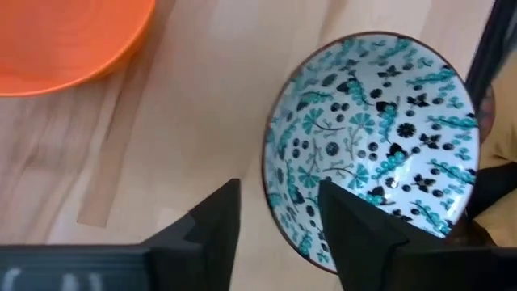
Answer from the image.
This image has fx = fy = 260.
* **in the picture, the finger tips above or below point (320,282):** above
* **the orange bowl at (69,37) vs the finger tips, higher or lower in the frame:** higher
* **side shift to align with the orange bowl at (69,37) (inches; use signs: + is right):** -4.4
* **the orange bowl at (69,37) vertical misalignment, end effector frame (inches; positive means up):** 2.5
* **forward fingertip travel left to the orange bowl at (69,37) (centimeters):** 5.2
